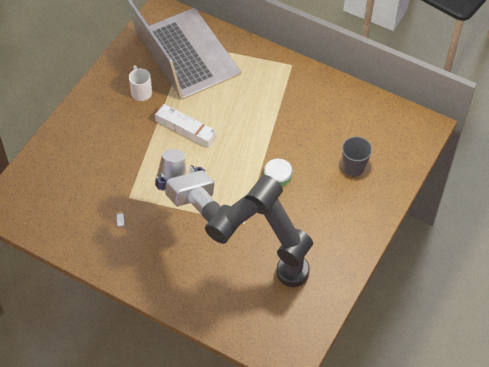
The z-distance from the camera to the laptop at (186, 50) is 3.3 metres.
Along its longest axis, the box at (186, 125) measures 0.2 metres.
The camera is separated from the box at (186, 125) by 3.1 metres.
